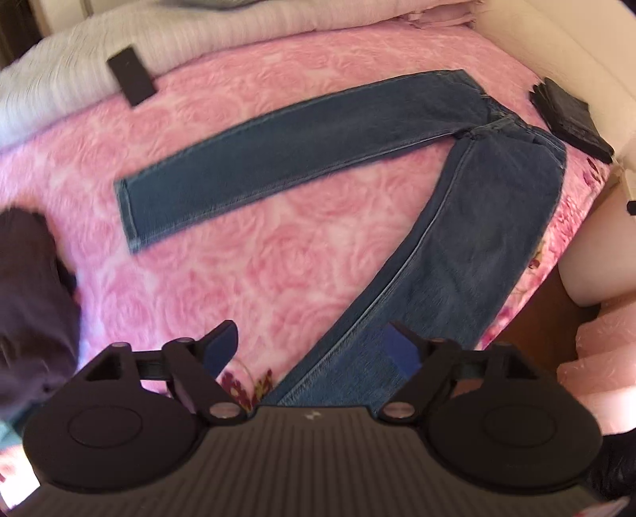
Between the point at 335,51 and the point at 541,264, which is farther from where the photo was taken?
the point at 335,51

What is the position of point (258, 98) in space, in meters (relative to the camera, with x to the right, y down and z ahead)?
(-0.103, -0.316, 0.522)

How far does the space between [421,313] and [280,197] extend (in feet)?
0.838

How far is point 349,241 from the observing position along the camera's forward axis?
1.322 ft

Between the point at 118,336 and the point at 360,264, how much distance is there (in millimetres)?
335

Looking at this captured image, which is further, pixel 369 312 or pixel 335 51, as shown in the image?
pixel 335 51

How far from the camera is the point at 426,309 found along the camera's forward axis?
0.361m

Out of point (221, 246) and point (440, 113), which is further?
point (440, 113)

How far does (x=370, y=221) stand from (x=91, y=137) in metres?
0.596

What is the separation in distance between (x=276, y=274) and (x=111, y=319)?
23.4 cm

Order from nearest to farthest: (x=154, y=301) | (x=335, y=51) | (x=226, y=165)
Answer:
(x=154, y=301)
(x=226, y=165)
(x=335, y=51)

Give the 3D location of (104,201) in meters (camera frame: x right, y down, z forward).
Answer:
(-0.348, -0.097, 0.407)

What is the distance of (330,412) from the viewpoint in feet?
0.205

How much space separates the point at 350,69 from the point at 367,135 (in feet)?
0.763

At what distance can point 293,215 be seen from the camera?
416mm

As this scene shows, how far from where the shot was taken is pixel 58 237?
14.52 inches

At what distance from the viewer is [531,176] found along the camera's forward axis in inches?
18.28

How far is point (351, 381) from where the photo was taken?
12.40 inches

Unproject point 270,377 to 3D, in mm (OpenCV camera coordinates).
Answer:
(-45, 136, 319)

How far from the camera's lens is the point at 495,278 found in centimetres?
38.3

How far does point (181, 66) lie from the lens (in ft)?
1.846

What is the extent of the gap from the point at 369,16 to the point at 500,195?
2.204 ft

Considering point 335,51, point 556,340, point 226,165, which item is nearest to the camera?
point 226,165
